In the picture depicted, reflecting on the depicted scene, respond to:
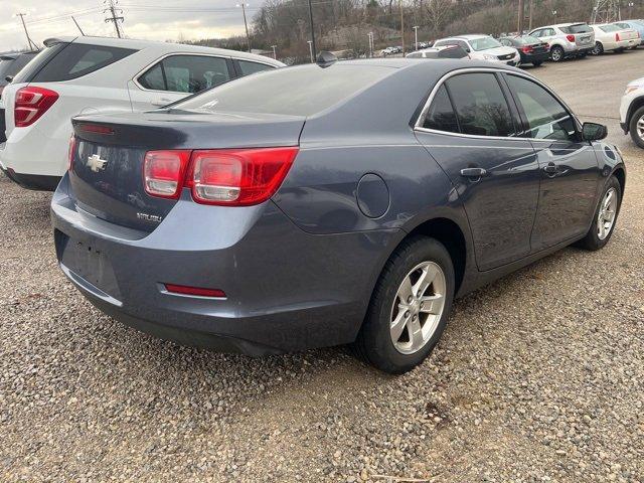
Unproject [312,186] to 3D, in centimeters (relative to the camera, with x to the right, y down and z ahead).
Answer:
(-4, -22, 216)

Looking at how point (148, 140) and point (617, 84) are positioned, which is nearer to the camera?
point (148, 140)

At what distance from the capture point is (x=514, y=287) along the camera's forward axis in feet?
12.5

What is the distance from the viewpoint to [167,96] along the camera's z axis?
545cm

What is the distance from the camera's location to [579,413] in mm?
2449

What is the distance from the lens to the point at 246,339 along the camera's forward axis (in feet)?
7.05

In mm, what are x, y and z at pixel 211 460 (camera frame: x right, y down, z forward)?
(-443, 879, 2193)

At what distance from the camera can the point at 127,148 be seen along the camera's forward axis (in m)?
2.31

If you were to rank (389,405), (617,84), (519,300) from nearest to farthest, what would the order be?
(389,405)
(519,300)
(617,84)

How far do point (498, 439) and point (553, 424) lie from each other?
0.28 m

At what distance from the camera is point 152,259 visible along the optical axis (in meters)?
2.13

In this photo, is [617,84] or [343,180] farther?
[617,84]

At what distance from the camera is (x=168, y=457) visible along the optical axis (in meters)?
2.21

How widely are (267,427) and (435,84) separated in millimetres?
1904

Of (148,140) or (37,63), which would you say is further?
(37,63)

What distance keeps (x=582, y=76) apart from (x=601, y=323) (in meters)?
19.5

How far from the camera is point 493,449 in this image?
225cm

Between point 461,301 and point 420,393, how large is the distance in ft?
3.74

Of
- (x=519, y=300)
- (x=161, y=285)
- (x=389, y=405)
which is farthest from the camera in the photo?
(x=519, y=300)

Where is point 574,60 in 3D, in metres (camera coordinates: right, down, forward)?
(12.74, -9.13, 27.58)

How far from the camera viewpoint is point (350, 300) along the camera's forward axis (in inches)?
92.1

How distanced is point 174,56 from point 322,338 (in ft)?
13.9

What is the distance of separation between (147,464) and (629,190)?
6.15 metres
